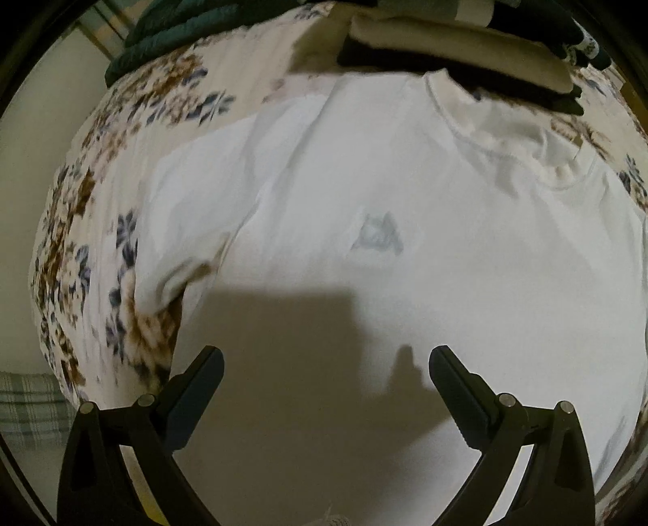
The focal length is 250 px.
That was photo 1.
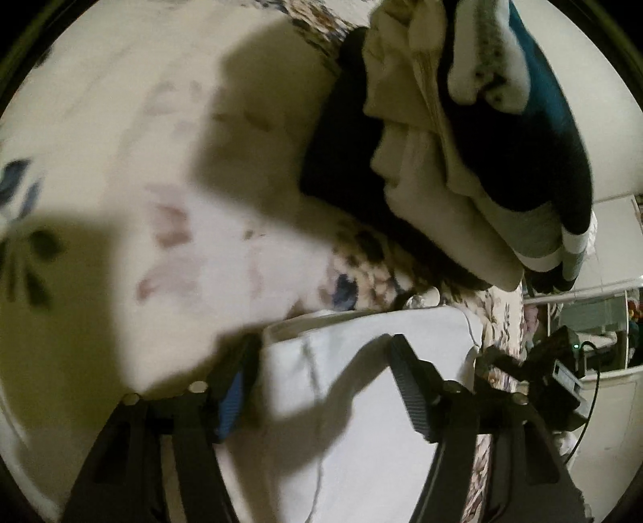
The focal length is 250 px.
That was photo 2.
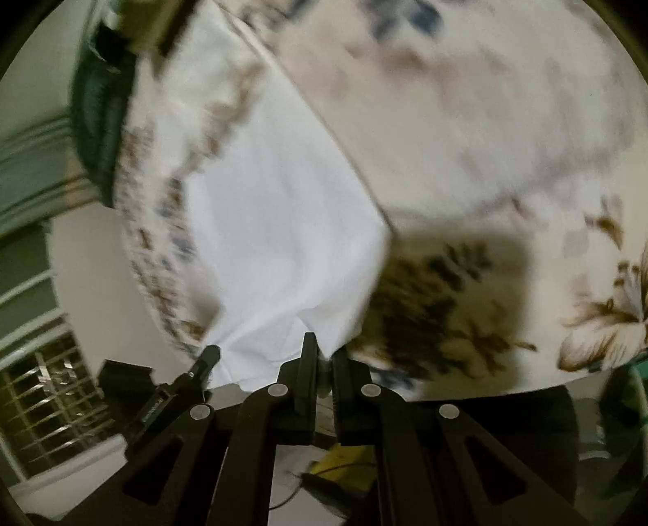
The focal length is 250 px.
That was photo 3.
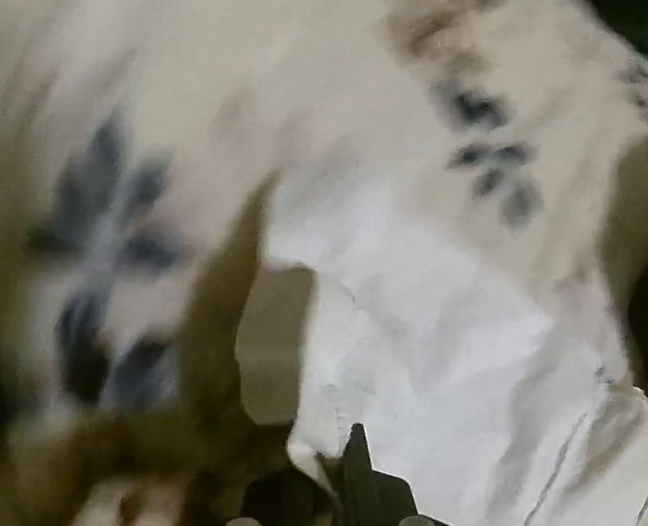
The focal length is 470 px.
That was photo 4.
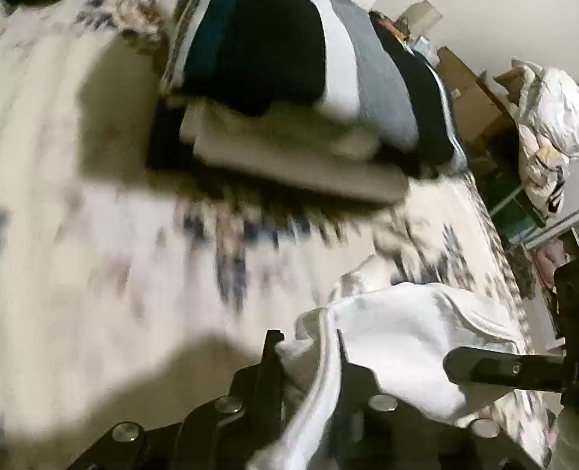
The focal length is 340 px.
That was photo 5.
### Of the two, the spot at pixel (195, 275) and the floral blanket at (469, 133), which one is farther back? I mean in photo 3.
The spot at pixel (195, 275), I'd say.

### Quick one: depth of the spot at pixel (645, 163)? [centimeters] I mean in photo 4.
Its depth is about 33.1 cm.

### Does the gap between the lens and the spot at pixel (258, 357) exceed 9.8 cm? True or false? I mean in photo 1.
True

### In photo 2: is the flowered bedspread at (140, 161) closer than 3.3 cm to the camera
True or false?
False

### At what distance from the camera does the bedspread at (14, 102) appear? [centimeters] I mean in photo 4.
Its depth is about 11.4 cm.

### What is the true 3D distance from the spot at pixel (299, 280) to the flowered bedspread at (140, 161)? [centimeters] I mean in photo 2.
I'd say 9.4 cm.

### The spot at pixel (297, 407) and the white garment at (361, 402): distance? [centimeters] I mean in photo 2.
approx 3.5 cm

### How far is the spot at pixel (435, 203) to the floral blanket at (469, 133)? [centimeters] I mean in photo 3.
My estimate is 4.6 cm.

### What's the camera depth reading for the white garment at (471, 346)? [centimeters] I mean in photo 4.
19.1 cm or so.

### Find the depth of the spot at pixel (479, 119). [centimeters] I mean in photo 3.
The depth is 9.4 cm.

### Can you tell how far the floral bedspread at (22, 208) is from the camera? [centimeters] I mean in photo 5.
19.5 cm.

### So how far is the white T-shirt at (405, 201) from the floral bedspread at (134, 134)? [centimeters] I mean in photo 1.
I'd say 41.4 cm.

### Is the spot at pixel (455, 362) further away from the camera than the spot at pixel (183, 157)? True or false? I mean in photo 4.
True

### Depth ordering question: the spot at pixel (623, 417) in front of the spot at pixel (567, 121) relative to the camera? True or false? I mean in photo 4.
True

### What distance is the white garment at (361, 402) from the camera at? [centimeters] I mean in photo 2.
Close to 10.8 cm.

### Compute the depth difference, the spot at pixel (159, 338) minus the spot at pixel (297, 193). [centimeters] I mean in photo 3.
Approximately 83.5 cm.

